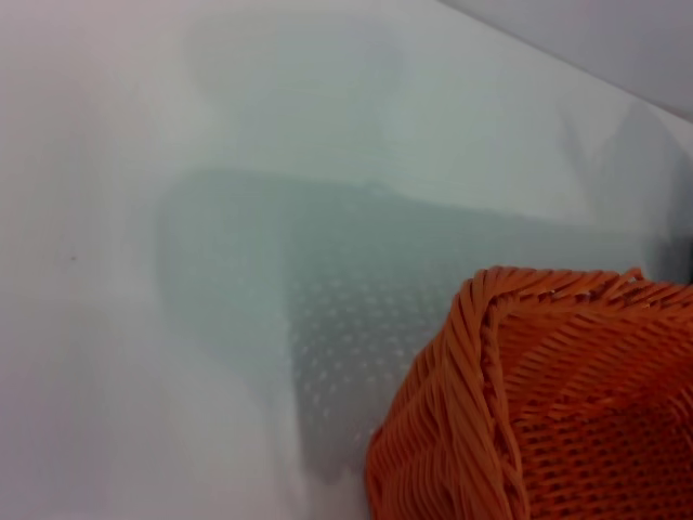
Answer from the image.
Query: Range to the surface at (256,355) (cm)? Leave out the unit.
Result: 23.8
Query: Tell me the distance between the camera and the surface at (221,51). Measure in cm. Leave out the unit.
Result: 28.4
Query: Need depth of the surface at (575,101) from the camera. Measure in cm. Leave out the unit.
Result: 48.4
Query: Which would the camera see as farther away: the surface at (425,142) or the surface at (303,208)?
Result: surface at (425,142)
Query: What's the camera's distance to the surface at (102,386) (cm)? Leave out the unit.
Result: 20.1
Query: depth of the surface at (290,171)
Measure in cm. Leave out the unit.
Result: 28.4
